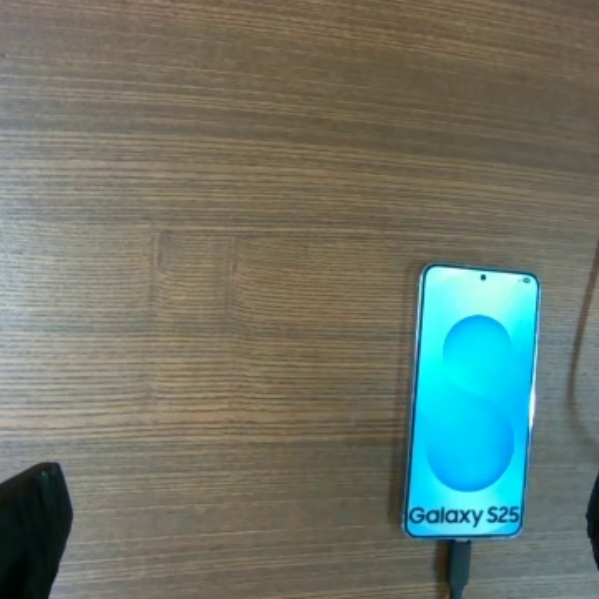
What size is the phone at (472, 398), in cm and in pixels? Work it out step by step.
Physical size ≈ 14.6 cm
Edge pixels: (462, 538), (482, 268)
Size in pixels = √((482 - 462)² + (538 - 268)²) = 271 px
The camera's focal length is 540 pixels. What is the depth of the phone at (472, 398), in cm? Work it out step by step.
Depth = focal length · physical size / size in pixels = 540 · 14.6 / 271 = 29.1 cm
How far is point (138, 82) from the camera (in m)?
0.262
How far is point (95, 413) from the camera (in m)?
0.256
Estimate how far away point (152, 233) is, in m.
0.262
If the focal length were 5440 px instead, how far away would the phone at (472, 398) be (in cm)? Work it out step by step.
Depth = focal length · physical size / size in pixels = 5440 · 14.6 / 271 = 293.1 cm
